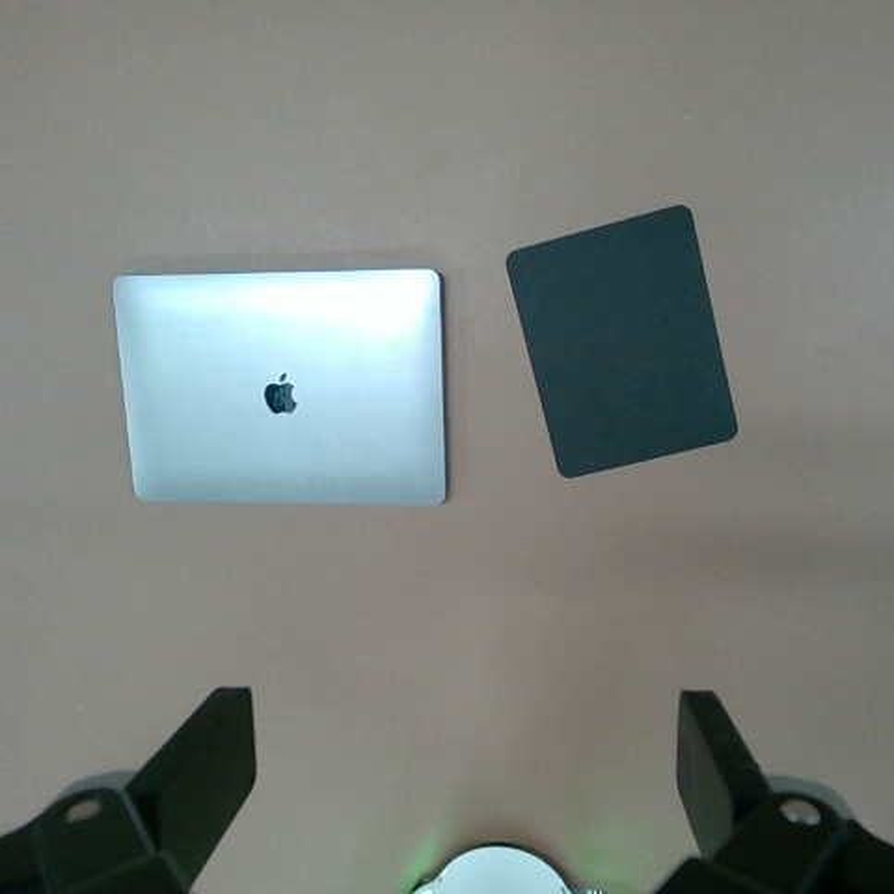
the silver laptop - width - 21 cm
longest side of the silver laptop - 30 cm
